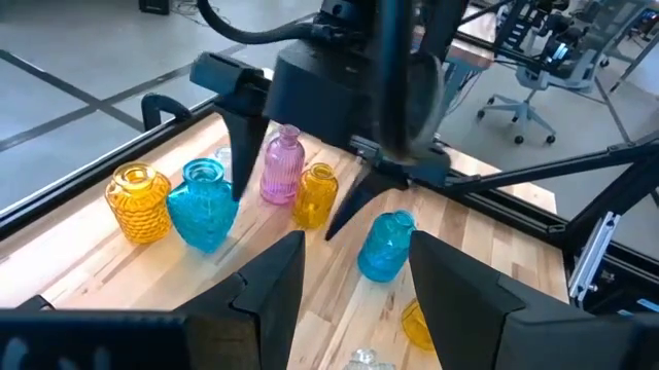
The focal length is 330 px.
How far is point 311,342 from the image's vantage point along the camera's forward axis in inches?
15.72

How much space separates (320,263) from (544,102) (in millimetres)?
4061

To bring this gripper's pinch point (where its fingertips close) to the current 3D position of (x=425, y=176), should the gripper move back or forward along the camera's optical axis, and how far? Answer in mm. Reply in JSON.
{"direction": "forward", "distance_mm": 109}

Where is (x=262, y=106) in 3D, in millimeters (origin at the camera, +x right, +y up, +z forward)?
(-48, 57, 232)

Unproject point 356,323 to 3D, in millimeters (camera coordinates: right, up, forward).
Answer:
(33, -176, 430)

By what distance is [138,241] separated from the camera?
1.432 feet

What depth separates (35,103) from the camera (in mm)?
1863

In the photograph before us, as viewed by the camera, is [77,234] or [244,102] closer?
[244,102]

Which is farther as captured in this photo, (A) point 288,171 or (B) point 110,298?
(A) point 288,171

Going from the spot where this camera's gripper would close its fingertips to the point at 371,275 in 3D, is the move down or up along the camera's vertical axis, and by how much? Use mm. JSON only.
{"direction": "down", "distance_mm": 107}

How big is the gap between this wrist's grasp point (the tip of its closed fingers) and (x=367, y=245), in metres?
0.371

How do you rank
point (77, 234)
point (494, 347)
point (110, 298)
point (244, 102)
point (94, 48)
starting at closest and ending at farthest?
point (494, 347)
point (244, 102)
point (110, 298)
point (77, 234)
point (94, 48)

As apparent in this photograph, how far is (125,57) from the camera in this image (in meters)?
2.436

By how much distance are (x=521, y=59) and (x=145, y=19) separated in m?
3.063

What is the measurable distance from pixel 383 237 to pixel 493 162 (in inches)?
92.12

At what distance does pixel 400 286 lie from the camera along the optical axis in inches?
19.13

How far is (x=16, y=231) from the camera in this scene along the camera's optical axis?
1.364 feet

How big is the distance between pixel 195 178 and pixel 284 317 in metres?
0.351

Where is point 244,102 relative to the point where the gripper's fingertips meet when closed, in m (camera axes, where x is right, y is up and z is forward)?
(-0.068, 0.076, 0.114)

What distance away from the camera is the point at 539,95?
12.283ft

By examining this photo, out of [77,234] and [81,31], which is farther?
[81,31]

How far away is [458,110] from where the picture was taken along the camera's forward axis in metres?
2.990

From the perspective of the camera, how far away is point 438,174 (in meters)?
0.216

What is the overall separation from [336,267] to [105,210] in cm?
33.7

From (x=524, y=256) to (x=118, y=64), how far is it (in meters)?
2.748

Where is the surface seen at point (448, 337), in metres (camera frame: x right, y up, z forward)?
(0.028, -0.036, 0.080)

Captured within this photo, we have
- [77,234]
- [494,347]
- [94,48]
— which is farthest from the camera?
[94,48]
